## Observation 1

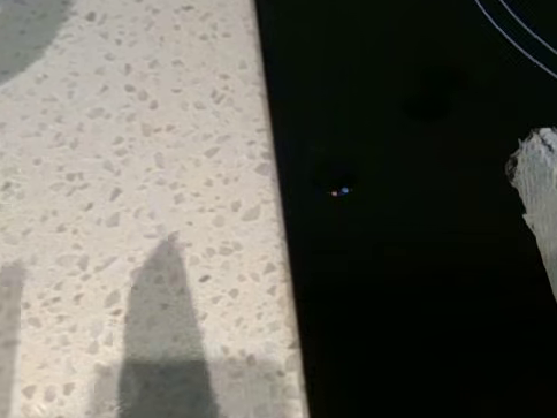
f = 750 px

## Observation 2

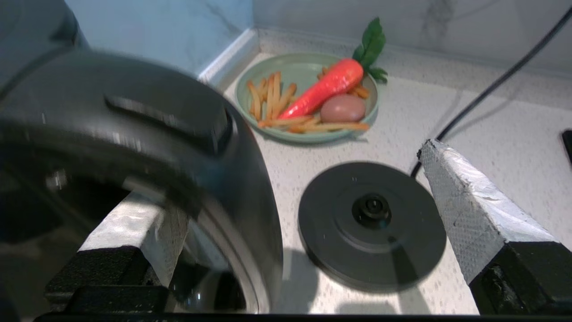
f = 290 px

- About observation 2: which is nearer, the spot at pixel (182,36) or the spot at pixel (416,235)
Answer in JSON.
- {"value": "spot at pixel (416,235)"}
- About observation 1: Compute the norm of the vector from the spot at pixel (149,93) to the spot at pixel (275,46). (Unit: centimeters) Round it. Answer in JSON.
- {"value_cm": 4}
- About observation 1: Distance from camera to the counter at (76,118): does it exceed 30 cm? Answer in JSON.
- {"value": false}
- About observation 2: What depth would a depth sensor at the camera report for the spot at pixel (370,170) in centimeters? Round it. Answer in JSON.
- {"value_cm": 31}
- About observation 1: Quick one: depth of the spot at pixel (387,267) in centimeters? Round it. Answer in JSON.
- {"value_cm": 19}
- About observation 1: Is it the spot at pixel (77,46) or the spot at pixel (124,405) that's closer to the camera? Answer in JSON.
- {"value": "spot at pixel (124,405)"}
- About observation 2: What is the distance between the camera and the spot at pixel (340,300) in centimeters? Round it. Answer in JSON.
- {"value_cm": 24}
